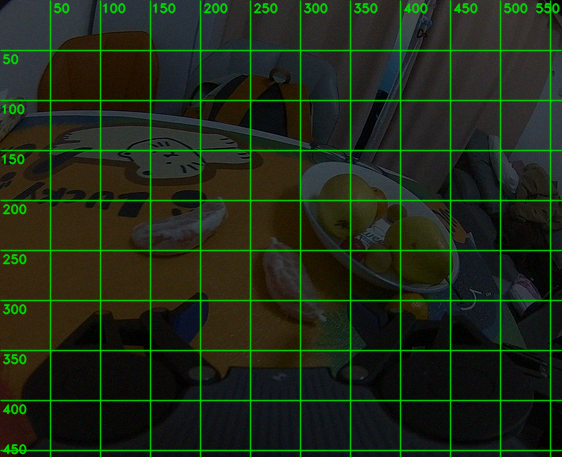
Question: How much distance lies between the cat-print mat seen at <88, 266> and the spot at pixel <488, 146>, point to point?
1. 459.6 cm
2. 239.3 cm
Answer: 2.

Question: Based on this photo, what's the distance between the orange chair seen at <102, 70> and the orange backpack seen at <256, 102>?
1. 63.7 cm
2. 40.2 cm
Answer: 1.

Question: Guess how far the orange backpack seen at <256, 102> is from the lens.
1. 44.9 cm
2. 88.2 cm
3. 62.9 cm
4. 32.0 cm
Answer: 3.

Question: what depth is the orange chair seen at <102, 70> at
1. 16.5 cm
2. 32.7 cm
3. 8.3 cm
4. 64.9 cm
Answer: 4.

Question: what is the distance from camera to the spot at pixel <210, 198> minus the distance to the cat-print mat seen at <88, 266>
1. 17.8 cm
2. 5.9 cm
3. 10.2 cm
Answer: 3.

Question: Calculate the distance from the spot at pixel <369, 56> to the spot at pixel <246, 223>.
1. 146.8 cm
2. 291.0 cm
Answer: 1.

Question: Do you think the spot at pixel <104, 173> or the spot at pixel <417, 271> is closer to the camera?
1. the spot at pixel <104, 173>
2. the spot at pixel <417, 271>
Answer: 2.

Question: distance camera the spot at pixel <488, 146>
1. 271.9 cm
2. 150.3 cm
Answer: 2.

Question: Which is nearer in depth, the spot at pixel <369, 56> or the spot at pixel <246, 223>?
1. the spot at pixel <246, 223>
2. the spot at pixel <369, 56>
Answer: 1.

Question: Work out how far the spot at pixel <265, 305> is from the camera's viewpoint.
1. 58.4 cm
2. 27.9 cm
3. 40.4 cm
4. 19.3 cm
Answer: 4.

